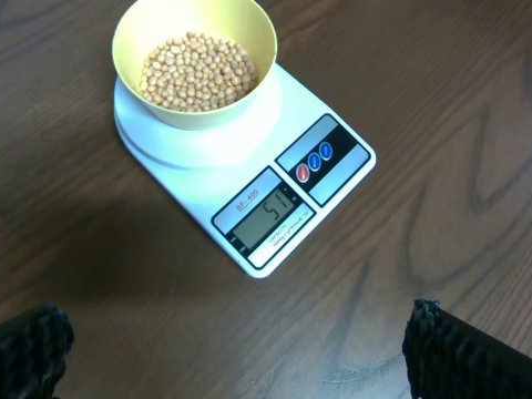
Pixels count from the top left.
How much reach is still needed along the approach axis to get level with the display, in inches? No need to be exact.
~7 in
If the end effector should aim straight at the pale yellow bowl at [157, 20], what in-plane move is needed, in inches? No need to be exact.
Left 3 in, up 3 in
If you want to line up with the display, is it a left or a right move?
Right
How far off is the pale yellow bowl from whoever took this picture, in inches? No need to be exact.
~11 in
Does the hand's line of travel pass the white scale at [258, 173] at a distance of 1.1 in or less?
No
